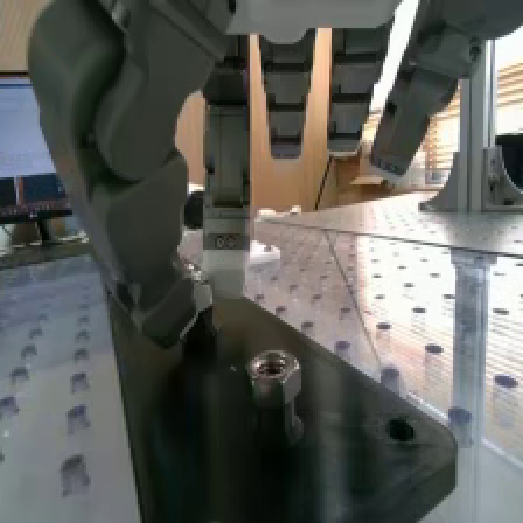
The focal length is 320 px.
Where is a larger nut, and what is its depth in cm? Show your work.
Location: (274, 377)
Opposite edges: (250, 379), (300, 379)
Apparent size = 300 − 250 = 50 px
Actual size ≈ 1.2 cm
Depth = focal length × actual size / apparent size = 320 × 1.2 / 50 = 7.7 cm
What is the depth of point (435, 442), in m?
0.07
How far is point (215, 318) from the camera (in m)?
0.15
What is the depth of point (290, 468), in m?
0.07
